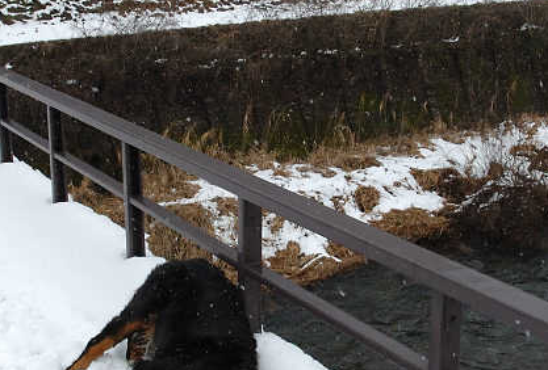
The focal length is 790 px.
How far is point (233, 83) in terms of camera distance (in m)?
20.4

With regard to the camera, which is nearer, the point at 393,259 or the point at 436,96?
the point at 393,259

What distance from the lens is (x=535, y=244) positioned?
12912mm

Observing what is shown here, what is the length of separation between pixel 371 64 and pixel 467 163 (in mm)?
7455

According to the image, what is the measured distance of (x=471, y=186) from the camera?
555 inches

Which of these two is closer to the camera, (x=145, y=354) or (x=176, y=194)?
(x=145, y=354)

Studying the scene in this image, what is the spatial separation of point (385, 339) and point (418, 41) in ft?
65.7

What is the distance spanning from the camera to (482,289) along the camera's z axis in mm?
2386

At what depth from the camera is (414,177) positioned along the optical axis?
14.5 m

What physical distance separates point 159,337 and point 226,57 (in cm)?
1768

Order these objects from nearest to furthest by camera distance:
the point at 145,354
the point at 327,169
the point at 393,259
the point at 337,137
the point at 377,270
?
the point at 393,259 < the point at 145,354 < the point at 377,270 < the point at 327,169 < the point at 337,137

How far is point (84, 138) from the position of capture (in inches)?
692

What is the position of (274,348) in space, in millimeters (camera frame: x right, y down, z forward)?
(3, 751, 3686)

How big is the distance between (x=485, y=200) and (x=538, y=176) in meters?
1.28

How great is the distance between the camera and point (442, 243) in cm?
1332

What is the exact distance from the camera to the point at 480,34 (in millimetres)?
22195

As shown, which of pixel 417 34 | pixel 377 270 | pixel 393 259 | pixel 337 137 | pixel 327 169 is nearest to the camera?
pixel 393 259

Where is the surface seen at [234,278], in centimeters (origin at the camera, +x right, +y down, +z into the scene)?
(-43, 104, 890)

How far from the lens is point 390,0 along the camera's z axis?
2375cm

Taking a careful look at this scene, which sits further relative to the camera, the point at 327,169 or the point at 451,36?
the point at 451,36

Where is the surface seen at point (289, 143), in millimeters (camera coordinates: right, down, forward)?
(395, -1020, 19433)

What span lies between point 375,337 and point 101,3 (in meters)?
28.3

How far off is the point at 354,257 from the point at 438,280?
963 centimetres
